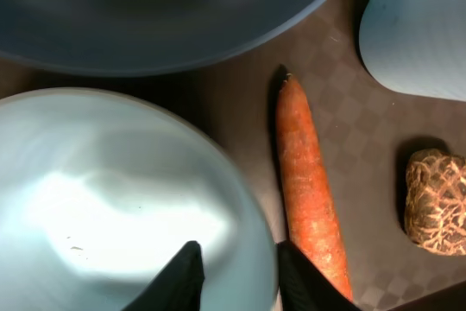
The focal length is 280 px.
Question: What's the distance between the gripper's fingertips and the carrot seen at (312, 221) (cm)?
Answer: 4.8

